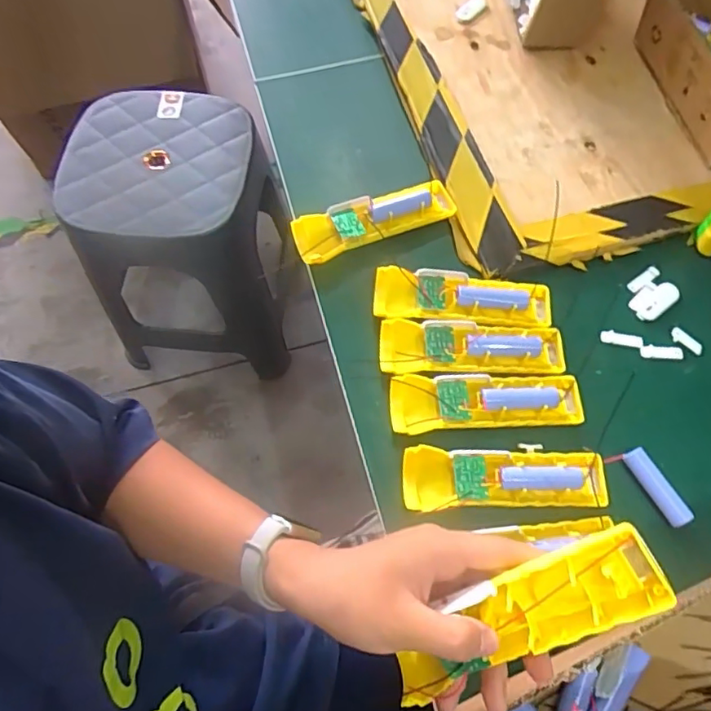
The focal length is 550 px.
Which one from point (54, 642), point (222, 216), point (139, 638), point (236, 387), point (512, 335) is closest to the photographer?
point (54, 642)

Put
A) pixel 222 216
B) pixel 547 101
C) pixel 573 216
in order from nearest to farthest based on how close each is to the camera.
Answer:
pixel 573 216
pixel 547 101
pixel 222 216

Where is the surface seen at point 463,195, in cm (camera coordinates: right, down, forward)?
(11.2, -16.7, 57.3)

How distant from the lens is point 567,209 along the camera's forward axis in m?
0.566

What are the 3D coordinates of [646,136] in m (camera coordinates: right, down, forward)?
(0.327, -0.246, 0.619)

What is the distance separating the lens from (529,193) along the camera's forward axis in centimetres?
57.6

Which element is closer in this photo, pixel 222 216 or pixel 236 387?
pixel 222 216

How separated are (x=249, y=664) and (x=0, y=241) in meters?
1.369

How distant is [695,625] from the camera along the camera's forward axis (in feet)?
1.381

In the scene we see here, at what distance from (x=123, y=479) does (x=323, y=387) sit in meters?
0.858

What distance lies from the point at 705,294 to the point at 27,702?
0.616m

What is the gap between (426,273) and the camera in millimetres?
519

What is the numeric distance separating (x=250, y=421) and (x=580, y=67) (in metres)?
0.943

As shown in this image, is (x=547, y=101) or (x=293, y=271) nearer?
(x=547, y=101)

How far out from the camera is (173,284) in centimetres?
131.6

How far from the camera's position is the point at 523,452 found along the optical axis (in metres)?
0.460

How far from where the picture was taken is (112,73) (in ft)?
4.107

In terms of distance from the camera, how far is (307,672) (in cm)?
53.3

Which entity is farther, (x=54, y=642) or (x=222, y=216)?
(x=222, y=216)

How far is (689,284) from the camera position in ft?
1.787

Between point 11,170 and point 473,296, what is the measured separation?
1535mm

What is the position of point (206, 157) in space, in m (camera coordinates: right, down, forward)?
(-0.251, -0.334, 0.930)

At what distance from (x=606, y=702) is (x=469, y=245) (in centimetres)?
39.6
